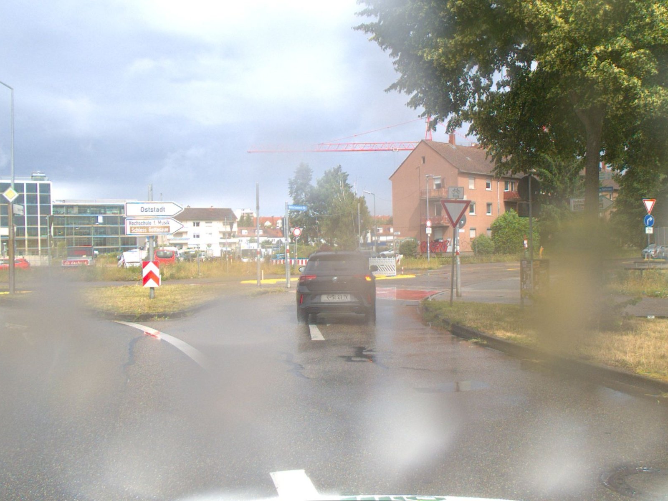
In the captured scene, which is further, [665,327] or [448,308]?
[448,308]

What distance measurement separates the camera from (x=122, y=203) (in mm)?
20503

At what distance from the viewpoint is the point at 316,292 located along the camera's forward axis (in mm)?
14244

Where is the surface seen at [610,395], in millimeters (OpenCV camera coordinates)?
(2990, 1494, 7197)

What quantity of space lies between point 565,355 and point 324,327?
608 centimetres

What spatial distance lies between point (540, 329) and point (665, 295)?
882 centimetres

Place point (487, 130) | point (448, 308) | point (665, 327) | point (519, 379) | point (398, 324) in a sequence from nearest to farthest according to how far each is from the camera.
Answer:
1. point (519, 379)
2. point (665, 327)
3. point (398, 324)
4. point (487, 130)
5. point (448, 308)

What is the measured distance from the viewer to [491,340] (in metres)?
11.5

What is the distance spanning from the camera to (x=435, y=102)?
1379 cm

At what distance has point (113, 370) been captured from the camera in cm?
2015

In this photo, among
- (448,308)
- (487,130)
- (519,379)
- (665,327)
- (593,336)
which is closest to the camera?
(519,379)

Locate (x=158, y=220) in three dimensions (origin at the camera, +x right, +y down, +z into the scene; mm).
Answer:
(-5357, -884, 20766)

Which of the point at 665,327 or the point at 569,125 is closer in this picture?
the point at 665,327

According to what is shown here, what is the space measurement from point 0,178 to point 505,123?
63.4 feet

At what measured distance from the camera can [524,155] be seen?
15.1 metres

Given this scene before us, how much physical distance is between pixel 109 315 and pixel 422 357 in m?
10.2

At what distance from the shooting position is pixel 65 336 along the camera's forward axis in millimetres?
20117

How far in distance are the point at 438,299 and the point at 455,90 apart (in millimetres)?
8062

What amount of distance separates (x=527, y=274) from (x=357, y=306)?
458cm

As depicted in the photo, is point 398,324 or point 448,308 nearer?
point 398,324

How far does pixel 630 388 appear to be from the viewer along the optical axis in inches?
300

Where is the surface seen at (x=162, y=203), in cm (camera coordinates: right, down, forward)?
(-528, -139, 2091)

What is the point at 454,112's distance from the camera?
14248mm
